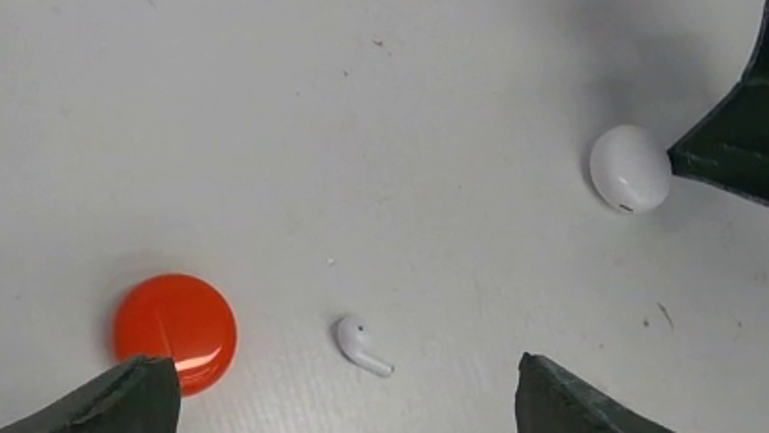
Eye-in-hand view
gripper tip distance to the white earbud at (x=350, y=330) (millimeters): 176
